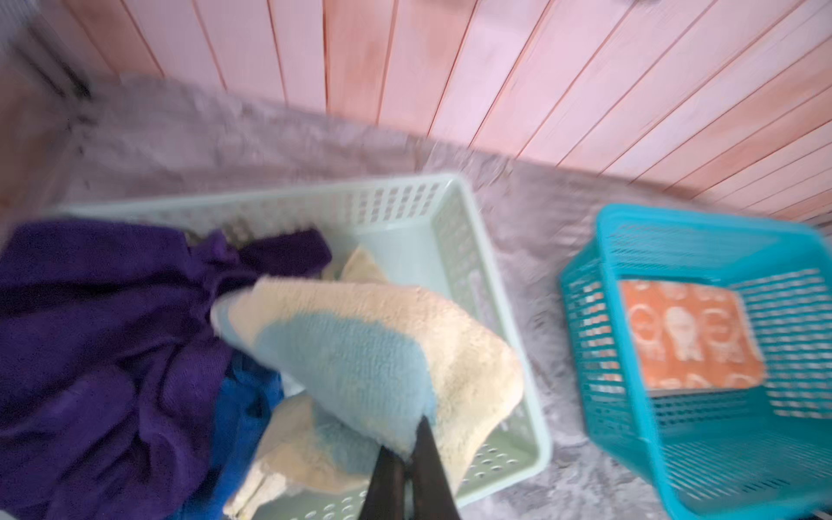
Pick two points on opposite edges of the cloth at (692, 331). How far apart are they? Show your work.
True size ~ 12.9 cm
Opposite edges: (689, 283), (696, 390)
Size in the image = sqrt((696 - 689)**2 + (390 - 283)**2) = 107 px
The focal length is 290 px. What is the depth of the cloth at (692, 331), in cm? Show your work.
Distance = focal length * true size / size in the image = 290 * 12.9 / 107 = 35.0 cm
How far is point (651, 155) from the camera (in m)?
0.427
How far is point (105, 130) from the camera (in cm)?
31.0
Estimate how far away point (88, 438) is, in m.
0.164
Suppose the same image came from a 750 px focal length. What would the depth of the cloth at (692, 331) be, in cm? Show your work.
Distance = focal length * true size / size in the image = 750 * 12.9 / 107 = 90.4 cm
